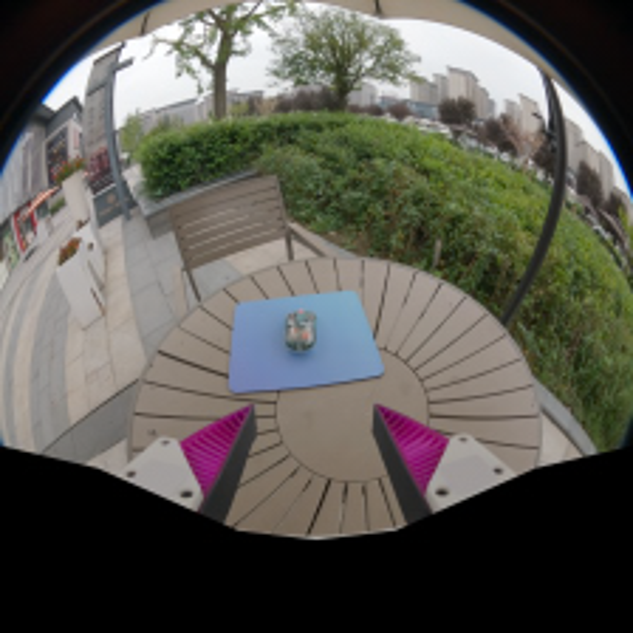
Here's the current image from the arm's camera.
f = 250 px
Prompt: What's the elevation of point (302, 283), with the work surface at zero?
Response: ~0.0 cm

